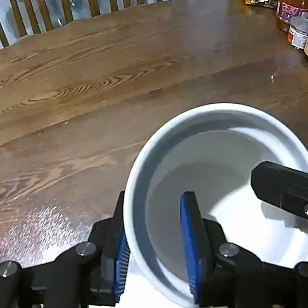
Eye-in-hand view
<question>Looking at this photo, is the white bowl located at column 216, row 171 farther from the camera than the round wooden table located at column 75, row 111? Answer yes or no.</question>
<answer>no</answer>
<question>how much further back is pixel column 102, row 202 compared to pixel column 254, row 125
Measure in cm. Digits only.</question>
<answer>17.2</answer>
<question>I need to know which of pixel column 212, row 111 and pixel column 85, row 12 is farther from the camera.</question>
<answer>pixel column 85, row 12</answer>
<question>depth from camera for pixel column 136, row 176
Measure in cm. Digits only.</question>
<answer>9.5</answer>
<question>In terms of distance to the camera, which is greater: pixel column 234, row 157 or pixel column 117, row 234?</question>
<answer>pixel column 234, row 157</answer>
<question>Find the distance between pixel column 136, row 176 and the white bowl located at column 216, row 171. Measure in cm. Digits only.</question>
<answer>5.3</answer>
